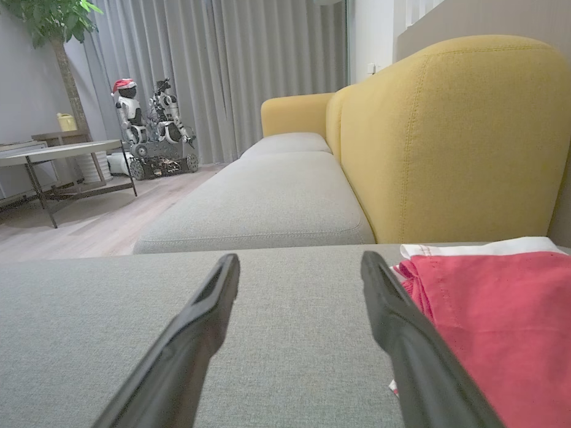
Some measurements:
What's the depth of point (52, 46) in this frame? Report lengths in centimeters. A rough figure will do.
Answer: 294 centimeters
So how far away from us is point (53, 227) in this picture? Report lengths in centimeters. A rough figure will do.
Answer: 194 centimeters
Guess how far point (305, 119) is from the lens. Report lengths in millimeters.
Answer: 2836 millimeters
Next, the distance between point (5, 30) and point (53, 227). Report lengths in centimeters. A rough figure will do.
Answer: 196 centimeters
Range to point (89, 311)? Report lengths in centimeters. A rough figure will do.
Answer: 34 centimeters
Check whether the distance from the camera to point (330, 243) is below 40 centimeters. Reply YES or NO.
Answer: NO
